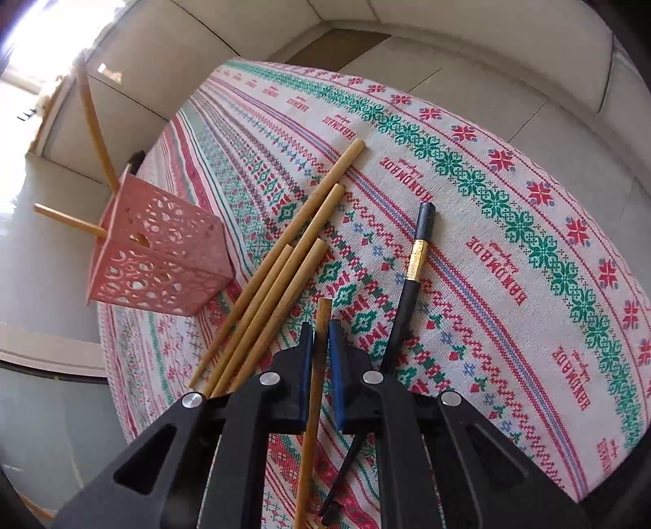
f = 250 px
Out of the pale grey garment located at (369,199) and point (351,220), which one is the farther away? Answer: I'd need a view that shows the pale grey garment, and this one doesn't.
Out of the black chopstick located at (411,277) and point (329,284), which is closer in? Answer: The black chopstick located at (411,277)
